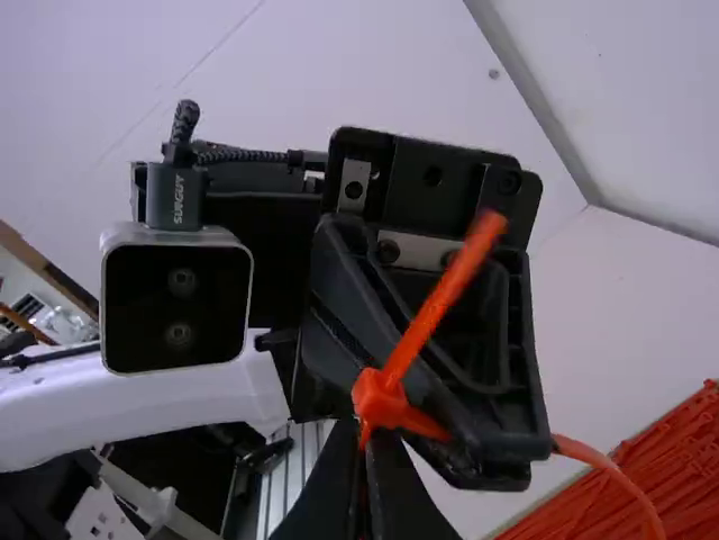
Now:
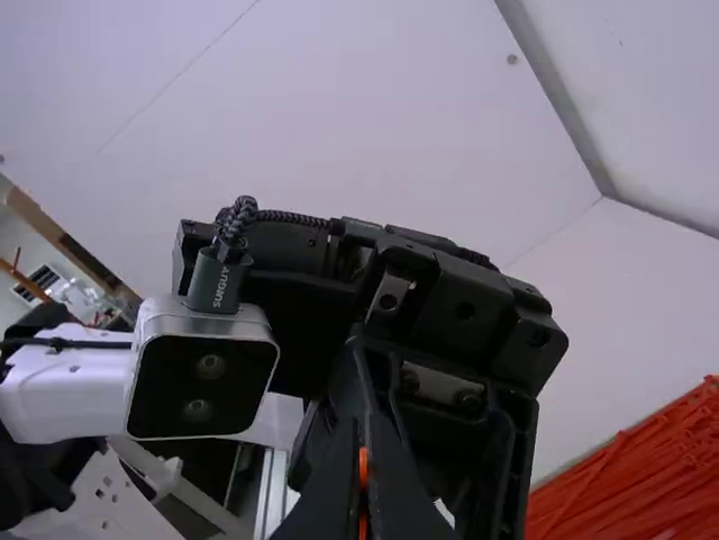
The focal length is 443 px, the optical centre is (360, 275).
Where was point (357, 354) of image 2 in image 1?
moved
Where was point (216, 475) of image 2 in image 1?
[209, 504]
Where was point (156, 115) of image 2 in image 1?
[143, 140]
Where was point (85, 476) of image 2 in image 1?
[80, 513]
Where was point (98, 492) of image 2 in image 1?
[93, 529]
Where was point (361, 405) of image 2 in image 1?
moved
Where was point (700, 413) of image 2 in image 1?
[702, 419]
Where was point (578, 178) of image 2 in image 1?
[564, 188]
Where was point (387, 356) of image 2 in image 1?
moved
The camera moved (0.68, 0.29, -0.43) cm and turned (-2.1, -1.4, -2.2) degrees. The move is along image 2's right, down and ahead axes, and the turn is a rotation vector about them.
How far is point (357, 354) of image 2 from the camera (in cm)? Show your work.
Match in image 1: it moved, so can't triangulate
Depth by eye ~ 13.1 cm
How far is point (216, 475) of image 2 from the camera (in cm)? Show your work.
Match in image 1: (209, 504)
Lens distortion: small
Corrected for the turn = (209, 504) rotated by (2.1, 1.4, 2.2) degrees = (215, 476)
Parallax in x = 215 - 216 = -1 px, too small to triangulate
Depth by eye ~ 213.2 cm
